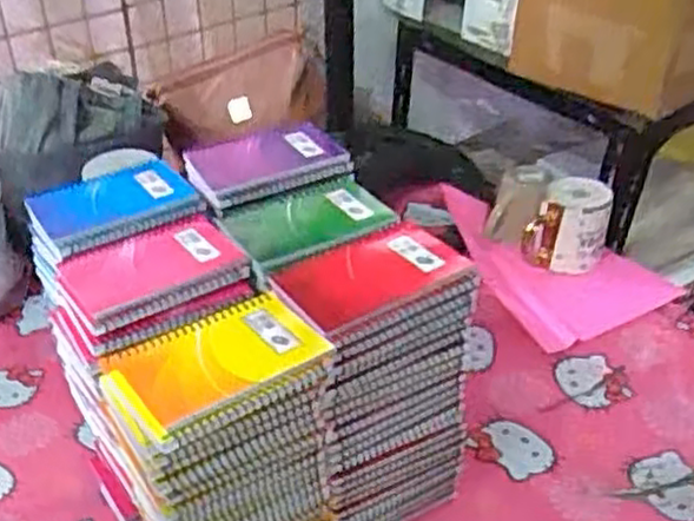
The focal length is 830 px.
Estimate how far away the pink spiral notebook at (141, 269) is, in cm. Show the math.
Edges: (60, 305), (233, 240)
True size ≈ 14.6 cm
Size in the image = √((233 - 60)² + (305 - 240)²) = 185 px
Distance = focal length × true size / size in the image = 830 × 14.6 / 185 = 65.5 cm
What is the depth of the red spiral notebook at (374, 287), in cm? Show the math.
Edges: (297, 307), (449, 245)
True size ≈ 12.4 cm
Size in the image = √((449 - 297)² + (307 - 245)²) = 164 px
Distance = focal length × true size / size in the image = 830 × 12.4 / 164 = 62.8 cm
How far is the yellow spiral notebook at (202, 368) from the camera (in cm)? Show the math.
Edges: (114, 411), (305, 320)
True size ≈ 14.6 cm
Size in the image = √((305 - 114)² + (411 - 320)²) = 212 px
Distance = focal length × true size / size in the image = 830 × 14.6 / 212 = 57.2 cm
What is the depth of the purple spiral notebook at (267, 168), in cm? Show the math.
Edges: (193, 186), (337, 141)
True size ≈ 13.9 cm
Size in the image = √((337 - 193)² + (186 - 141)²) = 151 px
Distance = focal length × true size / size in the image = 830 × 13.9 / 151 = 76.4 cm
